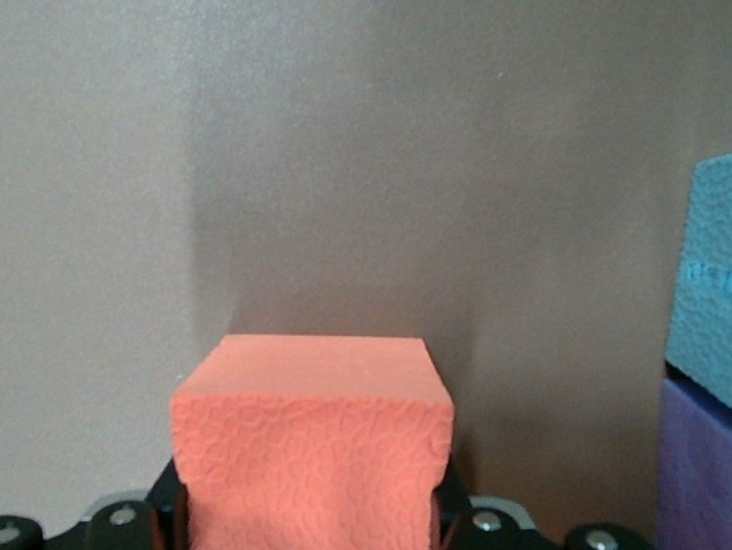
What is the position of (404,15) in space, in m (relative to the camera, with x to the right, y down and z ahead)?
(0.011, -0.074, 0.172)

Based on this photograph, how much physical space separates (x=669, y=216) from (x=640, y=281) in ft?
0.068

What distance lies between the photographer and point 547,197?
7.06 inches

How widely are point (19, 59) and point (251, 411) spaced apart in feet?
0.419

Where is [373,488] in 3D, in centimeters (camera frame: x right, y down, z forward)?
(0.1, 4.4, 12.8)

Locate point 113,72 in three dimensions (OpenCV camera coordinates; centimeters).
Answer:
(-7.3, -5.9, 17.3)

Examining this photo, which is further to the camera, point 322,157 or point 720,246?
point 322,157

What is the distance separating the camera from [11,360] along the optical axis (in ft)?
0.602

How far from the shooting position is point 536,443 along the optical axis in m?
0.189

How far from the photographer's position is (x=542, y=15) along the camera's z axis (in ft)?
0.567

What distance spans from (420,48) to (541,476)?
0.133 metres

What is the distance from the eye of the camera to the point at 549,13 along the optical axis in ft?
0.567

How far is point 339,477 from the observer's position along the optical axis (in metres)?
0.127

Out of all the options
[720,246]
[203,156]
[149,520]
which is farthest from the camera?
[203,156]

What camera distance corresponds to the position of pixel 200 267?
0.181m

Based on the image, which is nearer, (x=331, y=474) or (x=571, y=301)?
(x=331, y=474)

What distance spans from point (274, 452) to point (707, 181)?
0.135 metres

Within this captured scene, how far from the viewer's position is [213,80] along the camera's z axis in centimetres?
17.4

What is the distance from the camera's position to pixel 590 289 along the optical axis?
183 millimetres

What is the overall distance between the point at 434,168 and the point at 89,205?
0.334ft

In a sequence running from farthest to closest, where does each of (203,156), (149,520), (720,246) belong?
(203,156) → (720,246) → (149,520)

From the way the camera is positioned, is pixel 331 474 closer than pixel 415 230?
Yes
